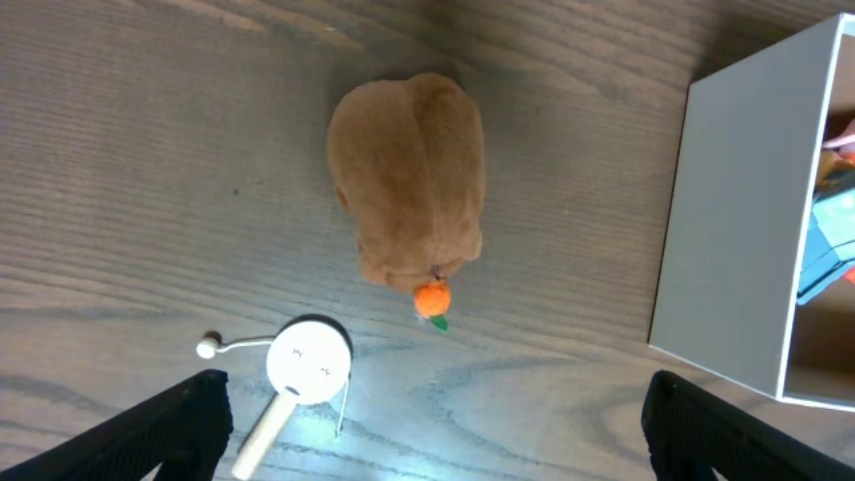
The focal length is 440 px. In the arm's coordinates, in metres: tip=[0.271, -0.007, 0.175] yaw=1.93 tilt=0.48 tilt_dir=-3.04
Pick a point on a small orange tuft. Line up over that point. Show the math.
Small orange tuft: pixel (432, 294)
Going straight down, the gripper lands at: (390, 296)
Error right in the image ≈ 0.020 m
Error up in the image ≈ 0.006 m
Image right, in the arm's axes = (cos(yaw), sin(yaw)) = (cos(1.93), sin(1.93)) = (-0.352, 0.936)
Image up, in the arm's axes = (-sin(yaw), cos(yaw)) = (-0.936, -0.352)
Move = error right · image right + error up · image up = 0.020 · (-0.352, 0.936) + 0.006 · (-0.936, -0.352) = (-0.013, 0.017) m
Goal = tip + move = (0.271, -0.007) + (-0.013, 0.017) = (0.258, 0.010) m
Length of the move = √((-0.013)² + 0.017²) = 0.021 m
Lined up before the move (within 0.02 m)? 0.021 ≥ 0.02, so no
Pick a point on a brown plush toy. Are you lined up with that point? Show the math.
Brown plush toy: pixel (405, 138)
Going straight down, the gripper lands at: (390, 296)
Error right in the image ≈ 0.001 m
Error up in the image ≈ 0.081 m
Image right, in the arm's axes = (cos(yaw), sin(yaw)) = (cos(1.93), sin(1.93)) = (-0.352, 0.936)
Image up, in the arm's axes = (-sin(yaw), cos(yaw)) = (-0.936, -0.352)
Move = error right · image right + error up · image up = 0.001 · (-0.352, 0.936) + 0.081 · (-0.936, -0.352) = (-0.076, -0.028) m
Goal = tip + move = (0.271, -0.007) + (-0.076, -0.028) = (0.195, -0.035) m
Length of the move = √((-0.076)² + (-0.028)²) = 0.081 m
Lined up (within 0.02 m)? 0.081 ≥ 0.02, so no
